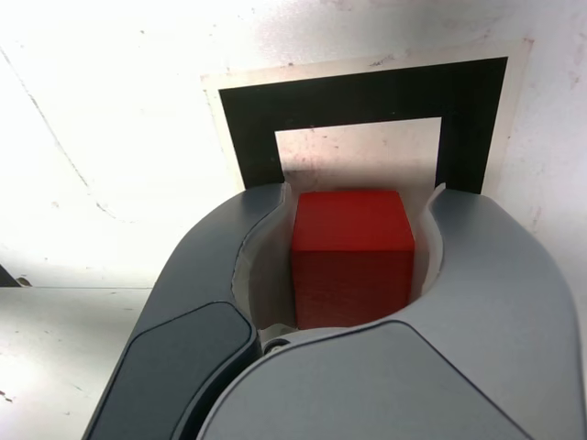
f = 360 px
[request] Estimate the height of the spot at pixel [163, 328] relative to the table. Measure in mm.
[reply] 90 mm.
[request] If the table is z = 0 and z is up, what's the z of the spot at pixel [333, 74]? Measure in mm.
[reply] 0 mm.
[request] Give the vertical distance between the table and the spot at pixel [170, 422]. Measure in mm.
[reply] 107 mm.
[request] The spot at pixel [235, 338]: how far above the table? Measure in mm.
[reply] 91 mm.
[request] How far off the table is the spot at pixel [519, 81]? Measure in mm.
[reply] 0 mm.
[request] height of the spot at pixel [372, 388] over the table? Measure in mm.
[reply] 101 mm.
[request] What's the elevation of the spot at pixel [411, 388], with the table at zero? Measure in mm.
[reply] 100 mm.
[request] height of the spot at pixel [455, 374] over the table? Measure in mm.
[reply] 97 mm.
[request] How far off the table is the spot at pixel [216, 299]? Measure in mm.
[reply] 82 mm.
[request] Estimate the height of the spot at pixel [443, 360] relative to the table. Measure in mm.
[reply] 95 mm.
